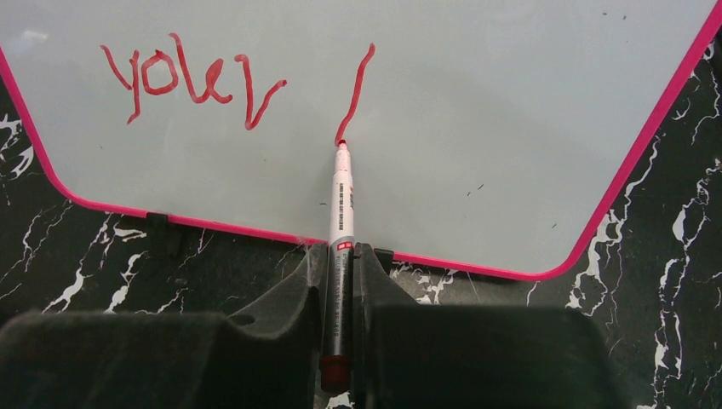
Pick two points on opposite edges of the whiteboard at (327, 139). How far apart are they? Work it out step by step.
Actual size ≈ 35.0 cm
Edges: (32, 139), (648, 139)
Size in the image = 648 - 32 = 616 px
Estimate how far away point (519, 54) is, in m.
0.169
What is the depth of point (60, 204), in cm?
27.8
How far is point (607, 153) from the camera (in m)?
0.189
